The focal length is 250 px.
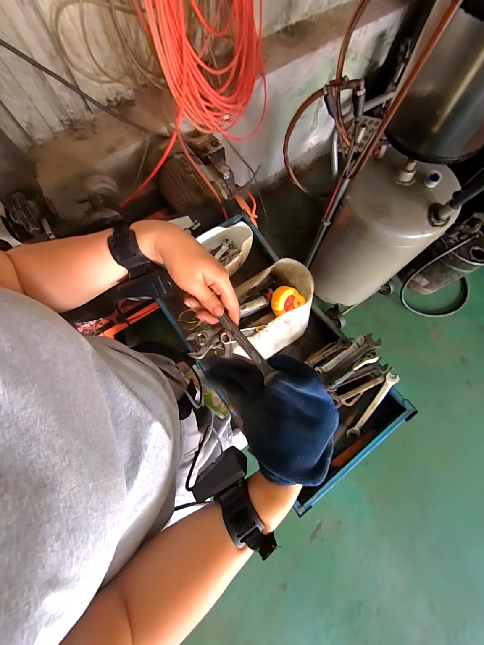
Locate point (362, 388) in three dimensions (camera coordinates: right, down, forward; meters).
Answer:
(0.287, 0.157, 0.602)

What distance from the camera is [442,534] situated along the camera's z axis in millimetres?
1178

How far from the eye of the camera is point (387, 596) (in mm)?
1007

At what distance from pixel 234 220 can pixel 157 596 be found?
2.409 ft

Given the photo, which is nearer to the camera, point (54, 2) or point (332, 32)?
point (54, 2)

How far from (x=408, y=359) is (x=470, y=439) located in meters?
0.500

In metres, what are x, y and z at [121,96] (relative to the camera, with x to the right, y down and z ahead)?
(-0.446, -0.834, 0.936)

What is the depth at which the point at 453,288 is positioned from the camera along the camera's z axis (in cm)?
139.8

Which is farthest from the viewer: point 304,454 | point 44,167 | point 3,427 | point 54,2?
point 44,167

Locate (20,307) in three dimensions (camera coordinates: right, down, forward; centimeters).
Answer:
(-17.9, -1.2, 20.5)

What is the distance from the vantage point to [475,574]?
3.518ft

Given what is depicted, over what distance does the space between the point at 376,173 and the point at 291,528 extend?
1645 mm

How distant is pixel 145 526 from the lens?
0.296 metres

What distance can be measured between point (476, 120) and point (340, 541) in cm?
157.0

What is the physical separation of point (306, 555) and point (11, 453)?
5.099ft

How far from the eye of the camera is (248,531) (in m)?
0.270

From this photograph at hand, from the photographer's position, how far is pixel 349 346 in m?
0.623

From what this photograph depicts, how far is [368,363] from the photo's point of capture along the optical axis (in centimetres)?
60.8

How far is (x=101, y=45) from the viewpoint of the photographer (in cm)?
85.1

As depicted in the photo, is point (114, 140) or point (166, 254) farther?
point (114, 140)

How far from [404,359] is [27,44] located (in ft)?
5.965

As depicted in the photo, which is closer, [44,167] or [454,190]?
[454,190]

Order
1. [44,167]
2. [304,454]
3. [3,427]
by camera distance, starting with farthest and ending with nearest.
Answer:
[44,167] > [304,454] > [3,427]
